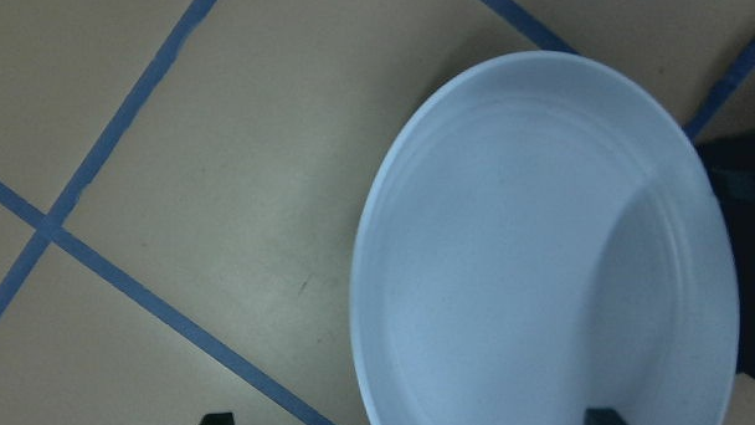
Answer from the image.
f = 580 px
fingertip-to-blue plate near <544, 290> displacement - right: 8.0 centimeters / up: 0.6 centimeters / forward: 13.4 centimeters
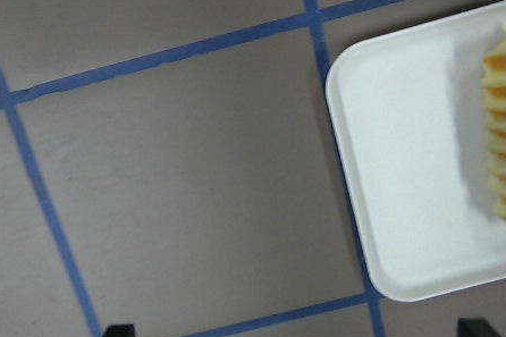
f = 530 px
fingertip-to-white tray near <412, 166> displacement - right: 11.1 centimeters / up: 1.1 centimeters / forward: 25.6 centimeters
